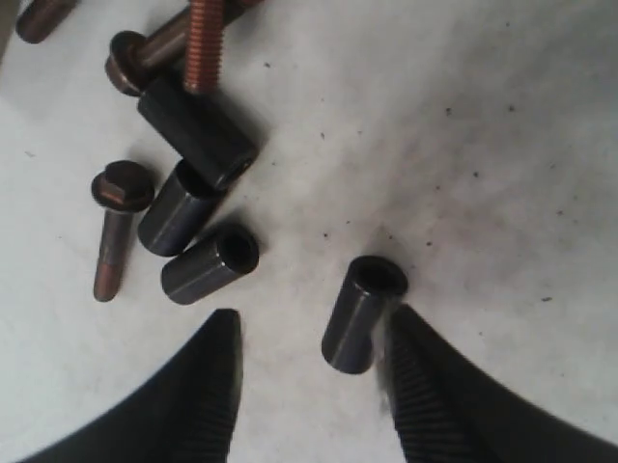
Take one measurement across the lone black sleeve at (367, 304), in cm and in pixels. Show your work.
Physical size ≈ 3.8 cm
Edge pixels: (342, 372), (385, 257)
Apparent size = √((385 − 342)² + (372 − 257)²) = 123 px
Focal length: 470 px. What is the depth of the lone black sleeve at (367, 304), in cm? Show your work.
Depth = focal length × physical size / apparent size = 470 × 3.8 / 123 = 14.5 cm
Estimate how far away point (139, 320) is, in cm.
21.2
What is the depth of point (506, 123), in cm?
11.3
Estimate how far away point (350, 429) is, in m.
0.18
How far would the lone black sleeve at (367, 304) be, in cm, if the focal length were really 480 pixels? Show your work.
Depth = focal length × physical size / apparent size = 480 × 3.8 / 123 = 14.8 cm
